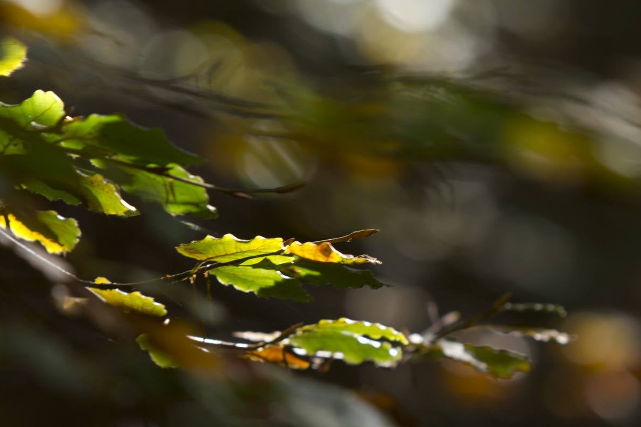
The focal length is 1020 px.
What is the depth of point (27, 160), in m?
0.513
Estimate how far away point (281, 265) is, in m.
0.545
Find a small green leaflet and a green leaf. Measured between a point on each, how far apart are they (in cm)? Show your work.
Small green leaflet: pixel (260, 283), depth ~ 55.1 cm
Green leaf: pixel (123, 141), depth ~ 52.0 cm
Difference in the image plane ~ 10.1 cm
Depth difference = 55.1 - 52.0 = 3.1 cm
Distance = sqrt(difference in the image plane**2 + depth difference**2) = sqrt(10.1**2 + 3.1**2) = 10.6 cm
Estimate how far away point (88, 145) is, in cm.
53.0
